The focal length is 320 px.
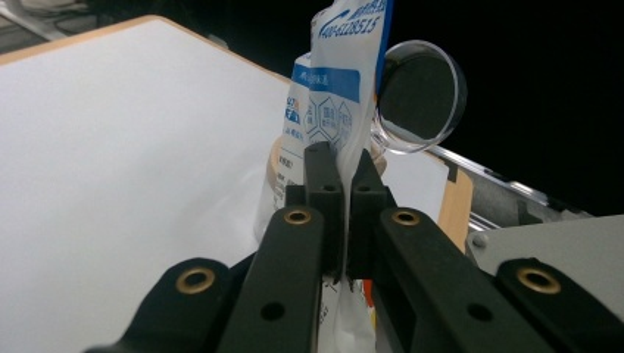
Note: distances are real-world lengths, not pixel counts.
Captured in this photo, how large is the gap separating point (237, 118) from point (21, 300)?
0.852ft

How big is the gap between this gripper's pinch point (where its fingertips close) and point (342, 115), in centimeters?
1.7

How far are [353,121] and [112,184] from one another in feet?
0.884

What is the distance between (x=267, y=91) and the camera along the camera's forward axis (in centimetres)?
44.7

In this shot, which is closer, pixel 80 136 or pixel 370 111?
pixel 370 111

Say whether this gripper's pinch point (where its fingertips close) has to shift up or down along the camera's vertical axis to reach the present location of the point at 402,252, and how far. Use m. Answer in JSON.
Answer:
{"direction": "down", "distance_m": 0.020}

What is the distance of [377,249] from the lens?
0.265 ft

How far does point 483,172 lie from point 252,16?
122.4 centimetres

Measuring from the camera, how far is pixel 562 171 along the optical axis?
1210 millimetres

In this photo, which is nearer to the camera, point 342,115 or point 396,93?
point 342,115

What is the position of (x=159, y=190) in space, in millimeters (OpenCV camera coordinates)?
(-141, 13, 295)

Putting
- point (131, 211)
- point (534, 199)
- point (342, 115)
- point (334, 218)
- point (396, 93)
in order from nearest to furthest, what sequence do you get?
point (334, 218) → point (342, 115) → point (396, 93) → point (131, 211) → point (534, 199)

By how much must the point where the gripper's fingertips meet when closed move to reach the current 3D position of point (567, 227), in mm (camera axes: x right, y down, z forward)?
(103, 26, 26)

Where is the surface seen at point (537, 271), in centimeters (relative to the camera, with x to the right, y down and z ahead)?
(4.4, 1.8, 6.1)

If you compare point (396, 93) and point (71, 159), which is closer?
point (396, 93)

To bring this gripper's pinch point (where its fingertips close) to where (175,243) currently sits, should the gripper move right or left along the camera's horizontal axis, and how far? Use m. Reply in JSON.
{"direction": "left", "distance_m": 0.118}

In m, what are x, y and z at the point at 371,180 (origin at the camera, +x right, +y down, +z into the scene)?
(0.017, 0.001, 0.092)

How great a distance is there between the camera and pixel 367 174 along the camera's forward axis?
0.313ft

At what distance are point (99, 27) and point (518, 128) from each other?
6.612 feet

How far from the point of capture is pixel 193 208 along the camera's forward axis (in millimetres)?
293

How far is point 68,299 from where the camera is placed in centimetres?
21.8

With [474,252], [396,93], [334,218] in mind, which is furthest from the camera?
[396,93]

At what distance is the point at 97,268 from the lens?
236 mm

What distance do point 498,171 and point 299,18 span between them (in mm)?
1061

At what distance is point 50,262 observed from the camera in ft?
0.755

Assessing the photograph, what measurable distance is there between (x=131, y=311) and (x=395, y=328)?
22.1 cm

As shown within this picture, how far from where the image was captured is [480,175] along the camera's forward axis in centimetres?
153.0
